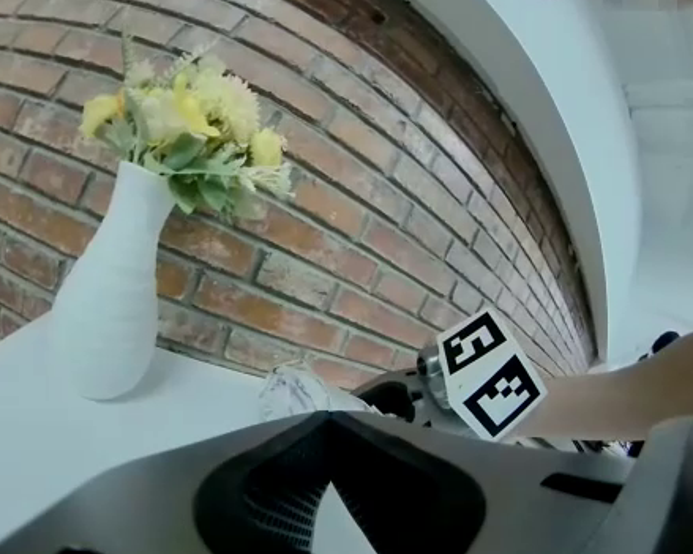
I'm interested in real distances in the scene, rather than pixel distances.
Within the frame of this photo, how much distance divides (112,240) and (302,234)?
8.67 inches

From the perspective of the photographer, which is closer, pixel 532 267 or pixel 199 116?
pixel 199 116

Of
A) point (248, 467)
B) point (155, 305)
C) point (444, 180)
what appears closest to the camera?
point (248, 467)

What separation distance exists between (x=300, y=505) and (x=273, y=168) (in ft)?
0.765

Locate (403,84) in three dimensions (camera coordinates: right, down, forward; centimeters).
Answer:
(9.8, -31.9, 33.9)

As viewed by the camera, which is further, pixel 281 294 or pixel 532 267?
pixel 532 267

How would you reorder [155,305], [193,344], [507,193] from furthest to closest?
[507,193]
[193,344]
[155,305]

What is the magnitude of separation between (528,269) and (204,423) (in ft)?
2.616

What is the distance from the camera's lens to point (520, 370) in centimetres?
14.3

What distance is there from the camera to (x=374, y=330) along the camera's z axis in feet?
1.320

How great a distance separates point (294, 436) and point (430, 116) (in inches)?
18.95

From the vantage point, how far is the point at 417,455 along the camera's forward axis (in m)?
0.063

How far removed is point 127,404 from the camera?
147 mm

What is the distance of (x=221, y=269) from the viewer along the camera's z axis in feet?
0.919

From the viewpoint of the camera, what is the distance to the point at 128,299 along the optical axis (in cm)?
14.7

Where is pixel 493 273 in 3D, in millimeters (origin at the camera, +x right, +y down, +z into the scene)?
(347, -12, 524)

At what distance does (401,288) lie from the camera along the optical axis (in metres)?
0.410

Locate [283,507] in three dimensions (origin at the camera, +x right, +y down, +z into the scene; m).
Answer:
(-0.021, 0.082, 0.061)

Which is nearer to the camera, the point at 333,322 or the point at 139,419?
the point at 139,419

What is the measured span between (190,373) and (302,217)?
0.252 metres

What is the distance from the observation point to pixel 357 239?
1.167 ft

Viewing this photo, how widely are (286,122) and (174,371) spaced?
1.139 ft

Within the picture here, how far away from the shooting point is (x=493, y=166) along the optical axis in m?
0.461
